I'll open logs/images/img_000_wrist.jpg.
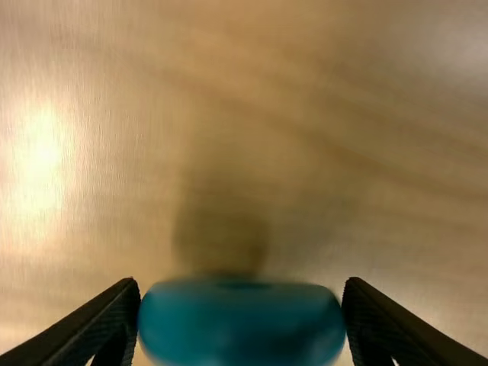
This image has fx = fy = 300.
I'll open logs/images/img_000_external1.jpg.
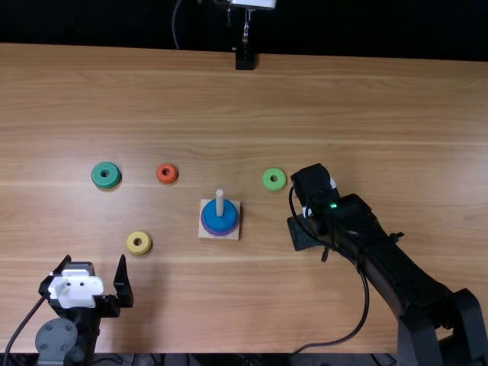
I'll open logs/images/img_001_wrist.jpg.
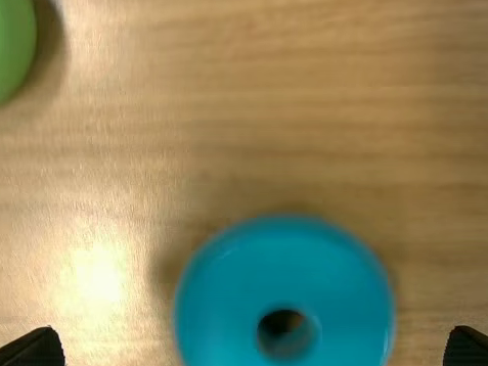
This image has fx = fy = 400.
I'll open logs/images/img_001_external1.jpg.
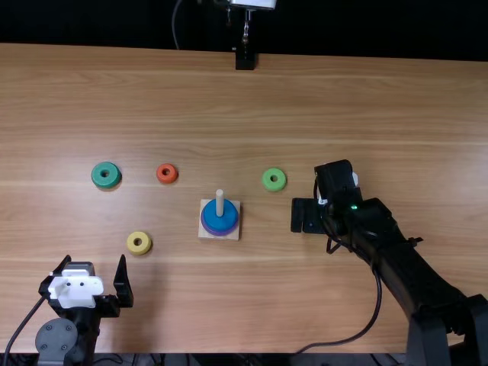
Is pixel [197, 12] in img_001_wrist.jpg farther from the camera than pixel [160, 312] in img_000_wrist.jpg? yep
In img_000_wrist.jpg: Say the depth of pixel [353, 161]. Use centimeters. 12.4
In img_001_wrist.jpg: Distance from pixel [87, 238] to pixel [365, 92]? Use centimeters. 10.1
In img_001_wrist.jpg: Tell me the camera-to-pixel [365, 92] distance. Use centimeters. 12.4
